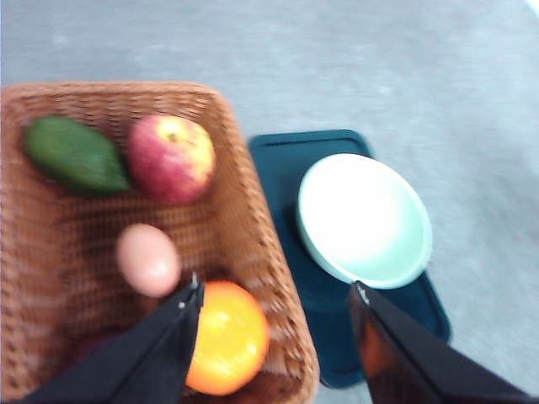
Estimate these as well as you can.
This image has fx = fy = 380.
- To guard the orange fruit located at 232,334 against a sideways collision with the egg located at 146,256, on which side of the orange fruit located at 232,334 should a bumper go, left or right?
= left
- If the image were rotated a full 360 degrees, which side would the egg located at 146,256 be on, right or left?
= left
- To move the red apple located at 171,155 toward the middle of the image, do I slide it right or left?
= right
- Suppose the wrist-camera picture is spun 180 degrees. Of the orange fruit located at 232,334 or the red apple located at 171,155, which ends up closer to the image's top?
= the orange fruit
